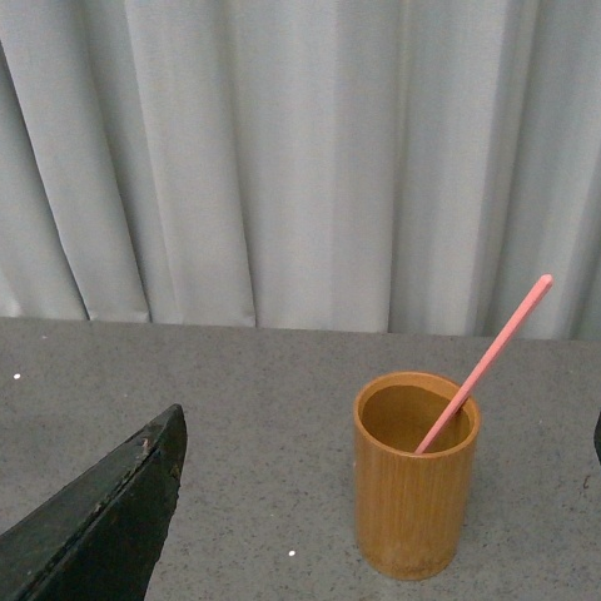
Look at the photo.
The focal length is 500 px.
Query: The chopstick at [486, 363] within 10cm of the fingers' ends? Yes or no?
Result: no
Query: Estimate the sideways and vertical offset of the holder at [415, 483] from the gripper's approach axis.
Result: right: 3.8cm and down: 17.8cm
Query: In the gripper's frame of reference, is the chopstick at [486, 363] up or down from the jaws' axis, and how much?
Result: down: 11.9cm
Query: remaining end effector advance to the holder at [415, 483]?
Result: approximately 13.5cm
